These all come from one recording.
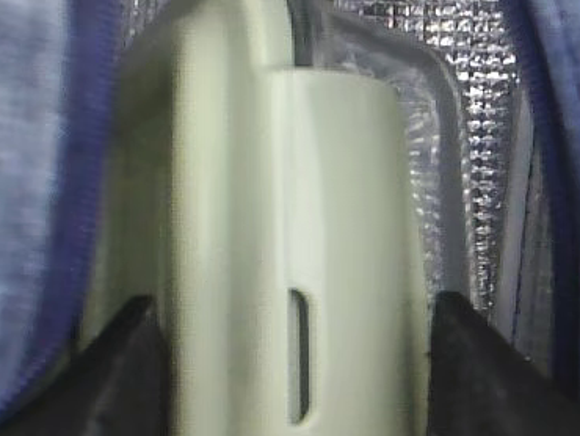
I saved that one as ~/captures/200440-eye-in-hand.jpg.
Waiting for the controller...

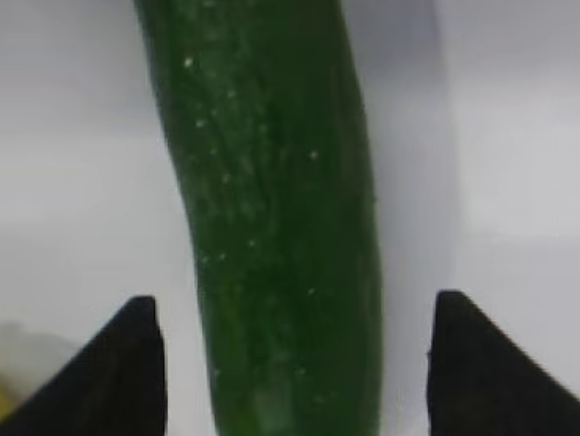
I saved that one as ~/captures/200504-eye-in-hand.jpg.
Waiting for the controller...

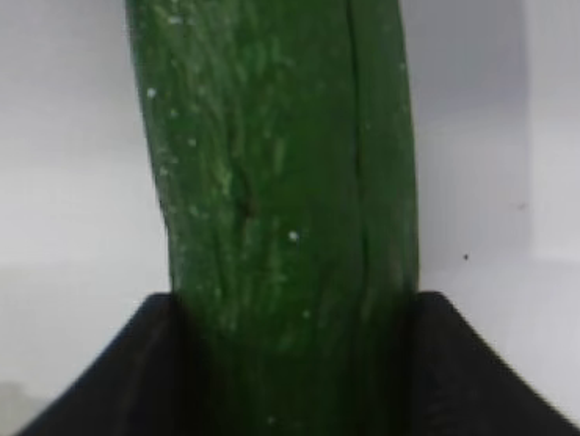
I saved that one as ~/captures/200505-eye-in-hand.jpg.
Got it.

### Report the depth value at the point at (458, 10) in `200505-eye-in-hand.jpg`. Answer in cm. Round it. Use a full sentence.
From the lens, the point at (458, 10) in `200505-eye-in-hand.jpg` is about 14 centimetres away.

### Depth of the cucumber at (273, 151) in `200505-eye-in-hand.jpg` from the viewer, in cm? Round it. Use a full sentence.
The cucumber at (273, 151) in `200505-eye-in-hand.jpg` lies at roughly 10 centimetres from the camera.

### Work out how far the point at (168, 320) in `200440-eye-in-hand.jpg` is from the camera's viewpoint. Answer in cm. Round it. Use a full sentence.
Judging by eye, the point at (168, 320) in `200440-eye-in-hand.jpg` is 11 centimetres from the camera.

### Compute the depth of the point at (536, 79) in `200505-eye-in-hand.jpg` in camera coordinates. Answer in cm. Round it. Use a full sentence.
The distance between the lens and the point at (536, 79) in `200505-eye-in-hand.jpg` is 14 centimetres.

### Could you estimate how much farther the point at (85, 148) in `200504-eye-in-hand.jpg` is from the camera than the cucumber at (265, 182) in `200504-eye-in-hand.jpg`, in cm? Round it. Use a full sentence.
The front-to-back separation from the cucumber at (265, 182) in `200504-eye-in-hand.jpg` back to the point at (85, 148) in `200504-eye-in-hand.jpg` is 5 centimetres.

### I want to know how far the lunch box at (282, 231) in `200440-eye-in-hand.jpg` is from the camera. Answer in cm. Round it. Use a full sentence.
The depth of the lunch box at (282, 231) in `200440-eye-in-hand.jpg` is 9 centimetres.

